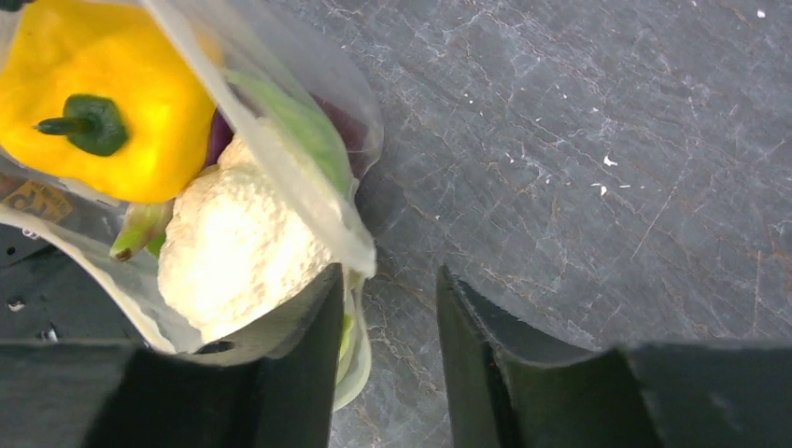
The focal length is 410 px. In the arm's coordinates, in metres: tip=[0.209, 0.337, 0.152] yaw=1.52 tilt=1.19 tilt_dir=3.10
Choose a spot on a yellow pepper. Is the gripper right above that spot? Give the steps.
Yellow pepper: at (108, 105)
Where the gripper would land: (396, 309)
Error right in the image: about -0.095 m
Error up in the image: about 0.050 m
Image right, in the arm's axes = (cos(yaw), sin(yaw)) = (cos(1.52), sin(1.52)) = (0.051, 0.999)
Image up, in the arm's axes = (-sin(yaw), cos(yaw)) = (-0.999, 0.051)
Move = error right * image right + error up * image up = -0.095 * (0.051, 0.999) + 0.050 * (-0.999, 0.051) = (-0.055, -0.092) m
Target = tip + move = (0.209, 0.337) + (-0.055, -0.092) = (0.154, 0.245) m
Distance to move = sqrt((-0.055)^2 + (-0.092)^2) = 0.107 m
Lined up (within 0.02 m)? 0.107 >= 0.02, so no
